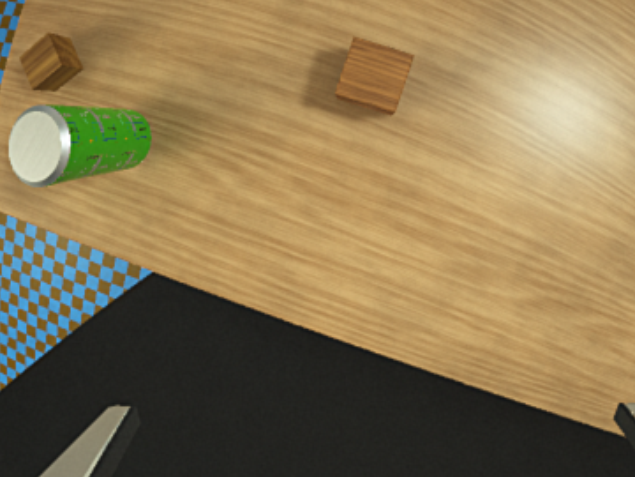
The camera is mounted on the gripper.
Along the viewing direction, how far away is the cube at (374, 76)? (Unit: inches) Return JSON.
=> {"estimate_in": 12.7}
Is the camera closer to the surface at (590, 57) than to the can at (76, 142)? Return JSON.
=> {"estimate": false}
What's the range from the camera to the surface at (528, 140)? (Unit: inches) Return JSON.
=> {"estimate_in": 14.3}
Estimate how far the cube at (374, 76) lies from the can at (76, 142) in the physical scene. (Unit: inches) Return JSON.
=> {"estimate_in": 8.1}
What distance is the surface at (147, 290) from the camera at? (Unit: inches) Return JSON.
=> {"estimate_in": 40.5}
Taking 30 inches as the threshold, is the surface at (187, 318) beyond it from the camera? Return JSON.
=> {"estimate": true}
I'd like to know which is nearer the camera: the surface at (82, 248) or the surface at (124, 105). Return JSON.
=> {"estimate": "surface at (124, 105)"}
